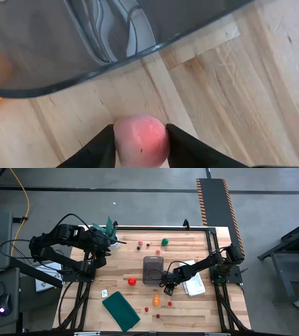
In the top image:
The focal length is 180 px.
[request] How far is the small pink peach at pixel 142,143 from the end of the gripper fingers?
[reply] 18 mm
